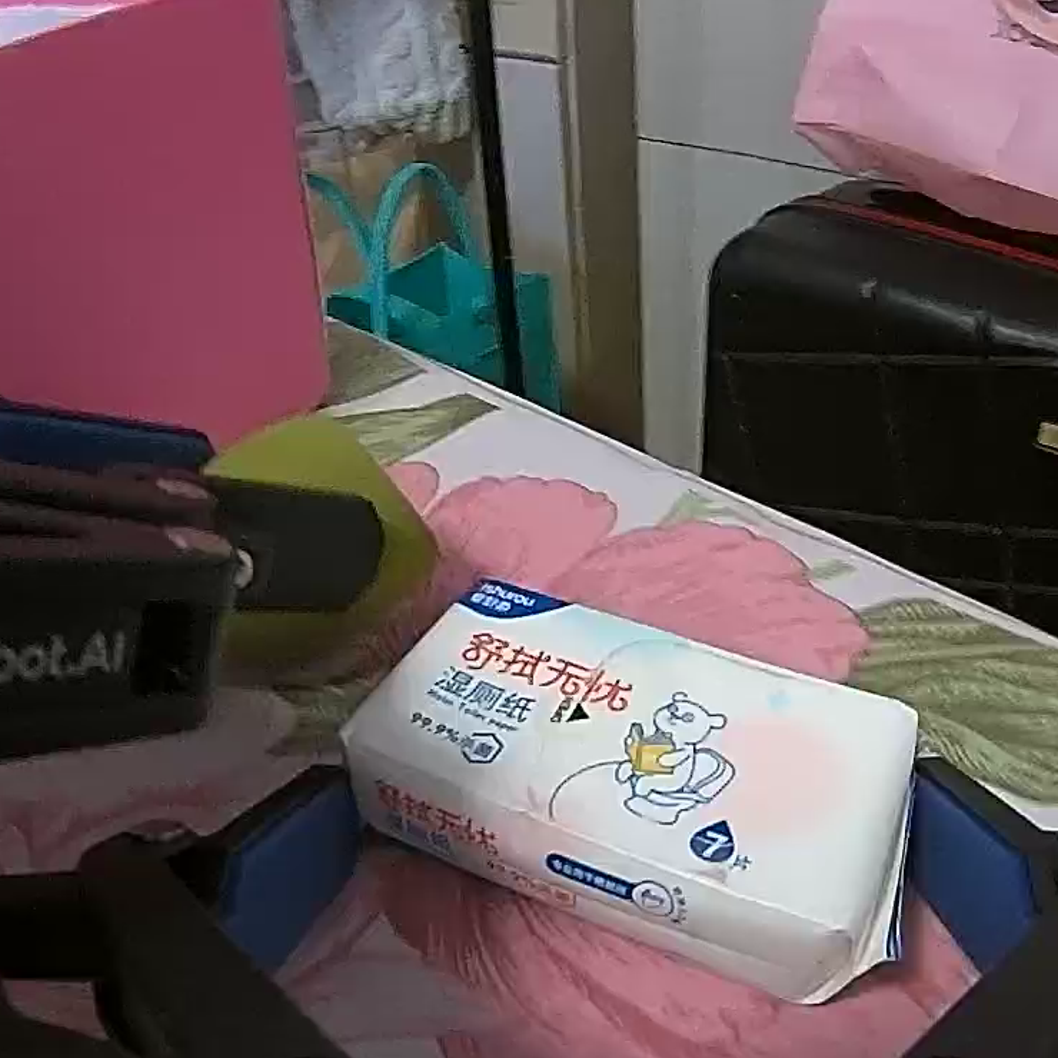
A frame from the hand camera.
Would the gripper, opening to 6 cm, be too small for the wipes pack @ (707, 802)? (yes/no)
No
where is the wipes pack @ (707, 802) relative to the pink box @ (39, 189) in camera left/right, up/down, forward/back terms?
Right 12.4 cm, down 10.1 cm, back 5.1 cm
left or right: which way does the wipes pack @ (707, 802) go to reach the black suitcase @ (1017, 415)?
Right
The wipes pack @ (707, 802) is the goal; which way does the black suitcase @ (1017, 415) move relative to the camera: farther or closer?
Closer
